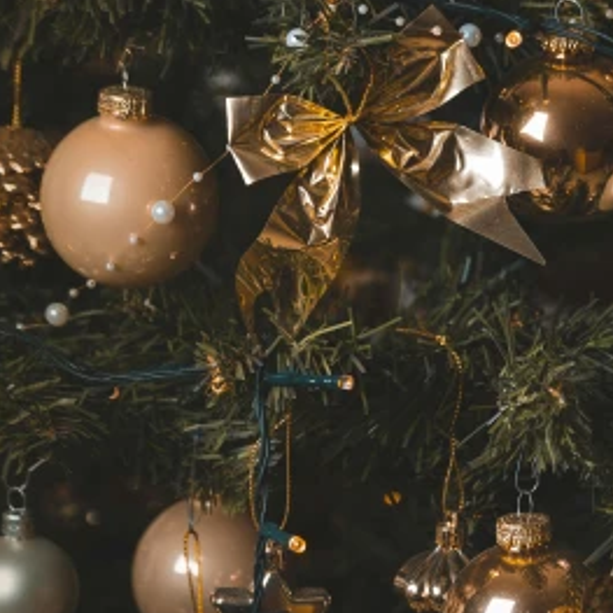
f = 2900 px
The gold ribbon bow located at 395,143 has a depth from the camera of 986 millimeters.
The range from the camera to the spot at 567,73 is 1005 millimeters.
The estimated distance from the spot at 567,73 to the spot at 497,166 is 49 millimeters.
